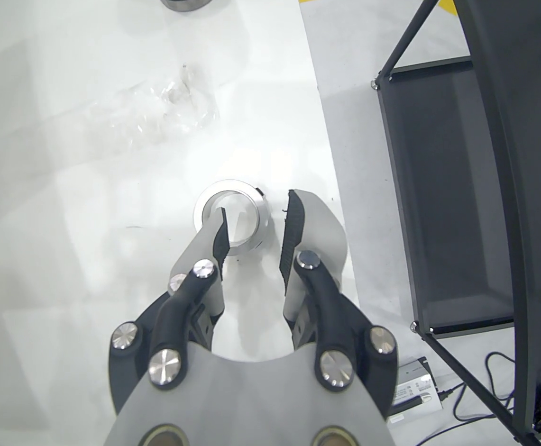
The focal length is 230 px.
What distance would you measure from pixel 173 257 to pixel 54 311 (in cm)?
12.1

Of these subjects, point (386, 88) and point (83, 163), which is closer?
point (83, 163)

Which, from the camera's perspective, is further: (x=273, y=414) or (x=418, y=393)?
(x=418, y=393)

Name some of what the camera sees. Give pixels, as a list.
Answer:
- clear plastic bag (154, 112)
- silver metal ring (255, 201)

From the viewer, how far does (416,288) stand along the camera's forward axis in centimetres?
67.2

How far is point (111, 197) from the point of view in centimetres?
16.1

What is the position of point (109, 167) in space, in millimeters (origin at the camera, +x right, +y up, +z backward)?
(-121, 41, -158)

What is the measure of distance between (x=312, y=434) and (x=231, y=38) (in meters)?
0.199

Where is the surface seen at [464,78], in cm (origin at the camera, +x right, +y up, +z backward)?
(56.8, 41.8, -60.9)

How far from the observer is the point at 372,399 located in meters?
0.060

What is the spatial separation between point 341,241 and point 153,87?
0.162 metres

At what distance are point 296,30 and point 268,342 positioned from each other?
214mm

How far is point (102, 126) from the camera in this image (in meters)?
0.156

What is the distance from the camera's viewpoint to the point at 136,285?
166mm

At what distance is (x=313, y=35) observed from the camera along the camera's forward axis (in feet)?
2.254

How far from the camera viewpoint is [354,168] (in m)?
0.704

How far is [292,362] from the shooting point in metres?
0.063
